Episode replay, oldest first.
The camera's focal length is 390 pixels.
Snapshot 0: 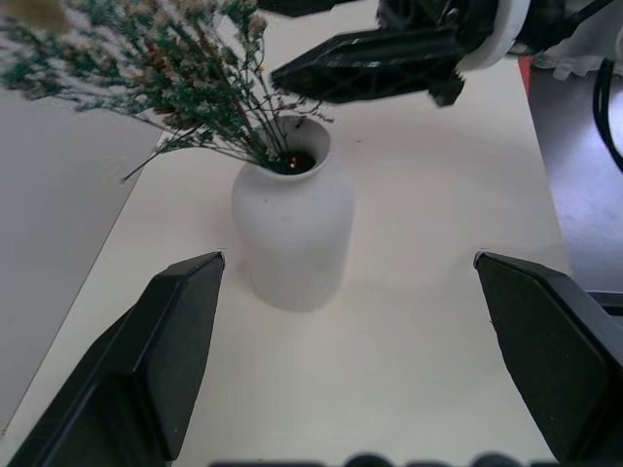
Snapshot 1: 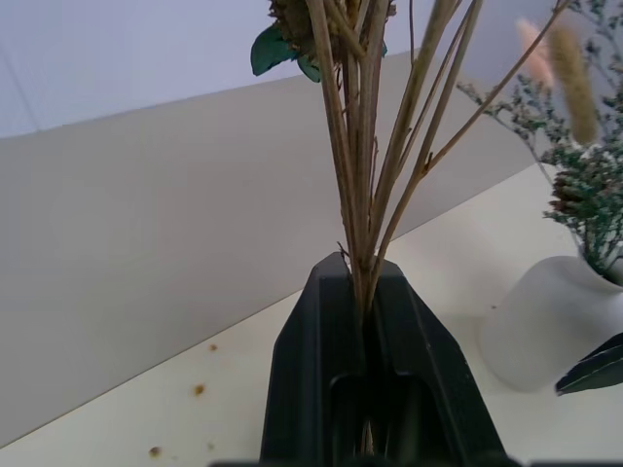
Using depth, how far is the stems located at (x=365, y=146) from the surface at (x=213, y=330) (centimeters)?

32.2

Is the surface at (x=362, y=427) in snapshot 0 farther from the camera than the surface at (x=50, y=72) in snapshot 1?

nope

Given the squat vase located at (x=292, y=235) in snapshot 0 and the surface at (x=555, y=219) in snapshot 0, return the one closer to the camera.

squat vase located at (x=292, y=235) in snapshot 0

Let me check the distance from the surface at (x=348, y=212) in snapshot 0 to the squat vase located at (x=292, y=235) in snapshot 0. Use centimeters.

4.4

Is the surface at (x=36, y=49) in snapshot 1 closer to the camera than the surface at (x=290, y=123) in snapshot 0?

nope

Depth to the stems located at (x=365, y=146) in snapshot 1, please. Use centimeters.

7.1

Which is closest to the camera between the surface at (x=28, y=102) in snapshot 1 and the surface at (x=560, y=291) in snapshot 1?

surface at (x=560, y=291) in snapshot 1

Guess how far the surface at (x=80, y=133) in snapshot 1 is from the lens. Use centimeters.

52.4

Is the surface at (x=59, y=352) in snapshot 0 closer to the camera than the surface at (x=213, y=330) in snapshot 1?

yep

